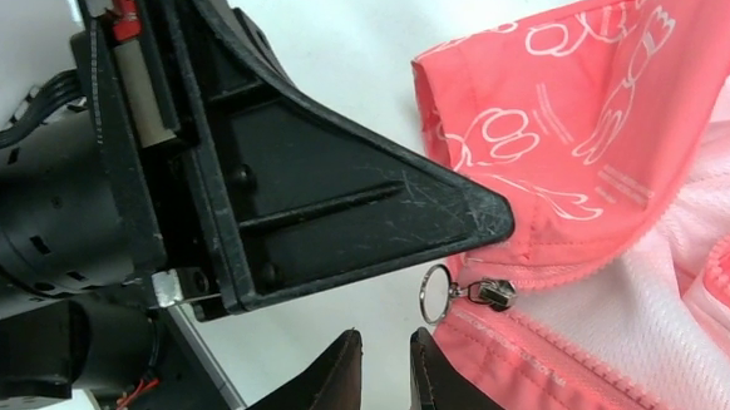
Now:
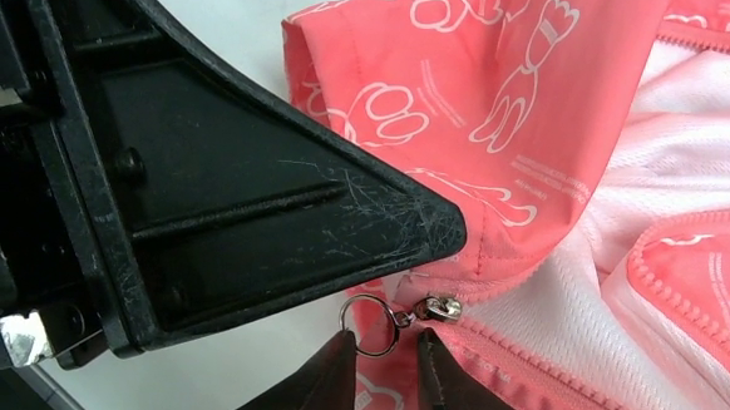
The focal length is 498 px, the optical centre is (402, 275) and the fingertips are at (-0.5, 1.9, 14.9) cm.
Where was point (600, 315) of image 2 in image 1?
[673, 315]
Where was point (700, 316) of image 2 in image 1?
out of view
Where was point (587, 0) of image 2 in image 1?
[683, 8]
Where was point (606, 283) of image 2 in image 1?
[690, 286]
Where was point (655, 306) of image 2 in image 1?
out of view
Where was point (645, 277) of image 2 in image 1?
[718, 279]
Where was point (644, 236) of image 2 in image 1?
[729, 238]
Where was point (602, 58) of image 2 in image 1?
[681, 65]
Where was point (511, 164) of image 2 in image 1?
[597, 174]
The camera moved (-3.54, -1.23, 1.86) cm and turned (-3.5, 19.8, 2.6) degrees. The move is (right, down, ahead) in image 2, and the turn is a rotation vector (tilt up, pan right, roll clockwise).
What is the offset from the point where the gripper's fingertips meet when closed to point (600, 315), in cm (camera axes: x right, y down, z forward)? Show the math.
Same point in image 1: (673, 315)
Lens distortion: small
Corrected for the turn = (673, 315) rotated by (3.5, -19.8, -2.6) degrees = (479, 274)
Disparity in x = 479 - 600 = -121 px
Pixels from centre = 479 - 402 = 77 px
Depth = (focal length × move right - pixels from centre × move ahead) / disparity = (498 × (-3.54) - 77 × 1.86) / (-121) = (-1762.92 - 143.22) / (-121) = -1906.14 / (-121) = 15.8 cm
Right of the camera = (x - centre x) × depth / focal length = (600 - 402) × 15.8 / 498 = 6.3 cm
Down from the camera = (y - centre y) × depth / focal length = (315 - 275) × 15.8 / 498 = 1.3 cm
Offset = (right, down, depth) - fingertips = (6.3, 1.3, 15.8) - (-0.5, 1.9, 14.9) = (6.8, -0.6, 0.9) cm
Between the fingers? no
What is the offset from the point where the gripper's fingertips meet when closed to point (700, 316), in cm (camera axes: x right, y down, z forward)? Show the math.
Same point in image 1: out of view, so can't triangulate
Estimated depth ≈ 15.6 cm
Right of the camera = (x - centre x) × depth / focal length = (700 - 402) × 15.6 / 498 = 9.3 cm
Down from the camera = (y - centre y) × depth / focal length = (316 - 275) × 15.6 / 498 = 1.3 cm
Offset = (right, down, depth) - fingertips = (9.3, 1.3, 15.6) - (-0.5, 1.9, 14.9) = (9.8, -0.6, 0.7) cm
Between the fingers? no
